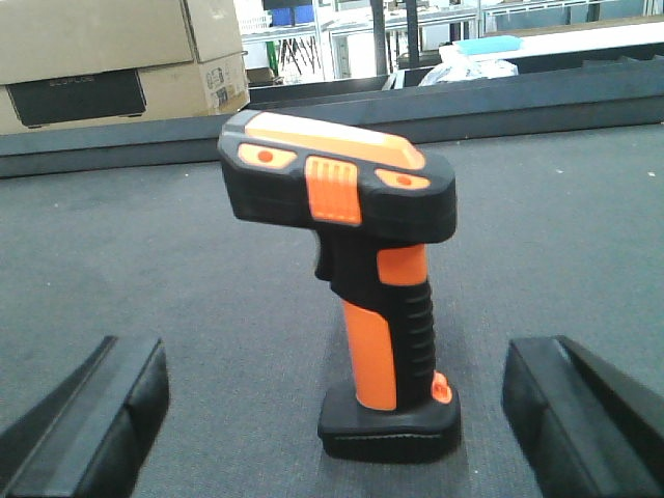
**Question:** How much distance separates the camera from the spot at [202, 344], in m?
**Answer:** 0.405

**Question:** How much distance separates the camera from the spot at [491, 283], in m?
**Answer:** 0.429

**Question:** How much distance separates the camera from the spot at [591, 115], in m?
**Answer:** 0.762

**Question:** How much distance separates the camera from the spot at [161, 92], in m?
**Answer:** 0.891

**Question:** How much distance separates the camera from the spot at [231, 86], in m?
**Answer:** 1.031

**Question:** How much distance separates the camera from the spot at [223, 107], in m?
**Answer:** 0.979

